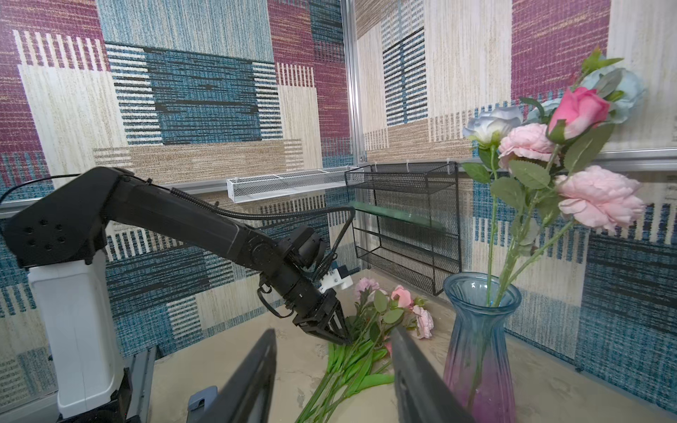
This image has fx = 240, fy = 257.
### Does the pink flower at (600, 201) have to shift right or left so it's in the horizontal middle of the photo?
left

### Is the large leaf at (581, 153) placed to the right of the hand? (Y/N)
Y

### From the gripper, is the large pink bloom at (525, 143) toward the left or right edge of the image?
right

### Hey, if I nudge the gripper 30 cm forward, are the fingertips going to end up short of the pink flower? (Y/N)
N

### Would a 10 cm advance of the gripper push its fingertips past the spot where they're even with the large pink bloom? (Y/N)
N

